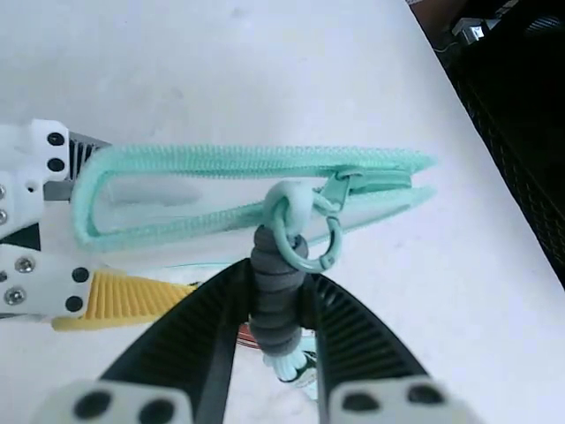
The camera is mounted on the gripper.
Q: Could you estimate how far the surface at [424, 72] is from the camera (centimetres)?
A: 44.7cm
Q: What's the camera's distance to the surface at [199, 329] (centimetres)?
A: 10.0cm
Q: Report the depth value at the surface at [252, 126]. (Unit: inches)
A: 14.2in
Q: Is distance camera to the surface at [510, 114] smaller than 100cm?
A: yes
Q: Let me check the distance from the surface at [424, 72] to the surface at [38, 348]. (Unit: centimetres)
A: 44.1cm
